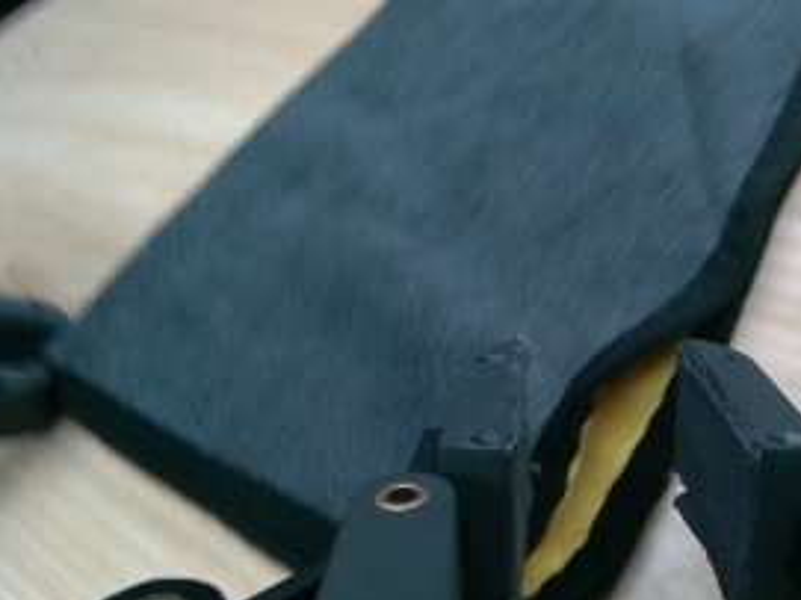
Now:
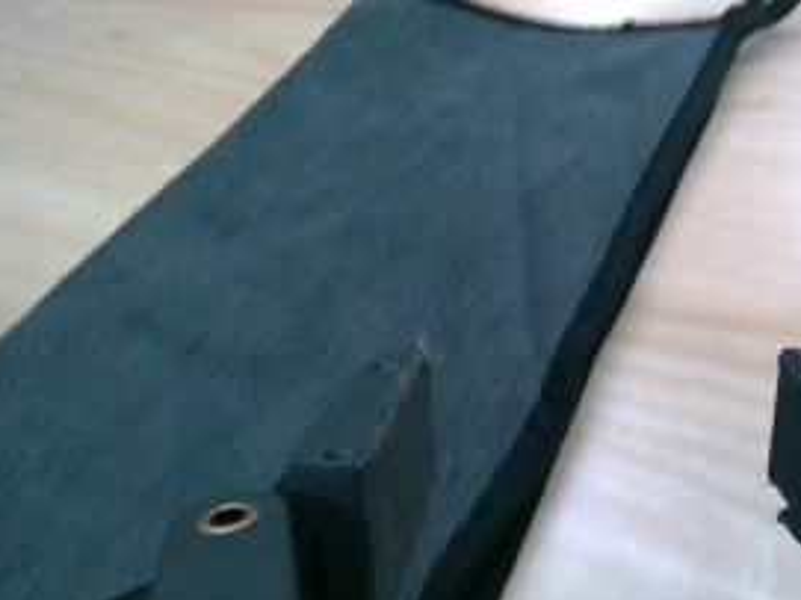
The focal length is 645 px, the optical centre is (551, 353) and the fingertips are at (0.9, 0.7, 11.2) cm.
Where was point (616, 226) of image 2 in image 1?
[793, 77]
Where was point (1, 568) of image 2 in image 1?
[204, 393]
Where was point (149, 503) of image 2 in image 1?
[329, 336]
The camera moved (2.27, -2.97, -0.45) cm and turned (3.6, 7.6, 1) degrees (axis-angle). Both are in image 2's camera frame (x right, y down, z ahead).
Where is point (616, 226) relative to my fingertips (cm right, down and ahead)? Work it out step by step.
Same point in image 1: (793, 77)
Lens distortion: small
Without the rotation = (793, 77) rotated by (-3.6, -7.6, -1) degrees = (691, 130)
Parallax in y = 130 - 226 = -96 px
Pixels from centre = 130 - 353 = -223 px
Depth = (focal length × move down - pixels from centre × move ahead) / parallax = (645 × (-2.97) - (-223) × (-0.45)) / (-96) = (-1915.65 - 100.35) / (-96) = -2016 / (-96) = 21.0 cm
Right of the camera = (x - centre x) × depth / focal length = (616 - 551) × 21.0 / 645 = 2.1 cm
Down from the camera = (y - centre y) × depth / focal length = (226 - 353) × 21.0 / 645 = -4.1 cm
Offset = (right, down, depth) - fingertips = (2.1, -4.1, 21.0) - (0.9, 0.7, 11.2) = (1.2, -4.8, 9.8) cm
If I closed now, would that point be between the fingertips? no
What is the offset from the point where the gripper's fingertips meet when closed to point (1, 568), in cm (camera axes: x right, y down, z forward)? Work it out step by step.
Same point in image 1: (204, 393)
Lens distortion: small
Without the rotation = (204, 393) rotated by (-3.6, -7.6, -1) degrees = (83, 447)
Parallax in y = 447 - 568 = -121 px
Pixels from centre = 447 - 353 = 94 px
Depth = (focal length × move down - pixels from centre × move ahead) / parallax = (645 × (-2.97) - 94 × (-0.45)) / (-121) = (-1915.65 - (-42.3)) / (-121) = -1873.35 / (-121) = 15.5 cm
Right of the camera ≈ -13.4 cm
Down from the camera ≈ 5.2 cm
Offset = (right, down, depth) - fingertips = (-13.4, 5.2, 15.5) - (0.9, 0.7, 11.2) = (-14.3, 4.5, 4.3) cm
If I closed now, would that point be between the fingertips? no
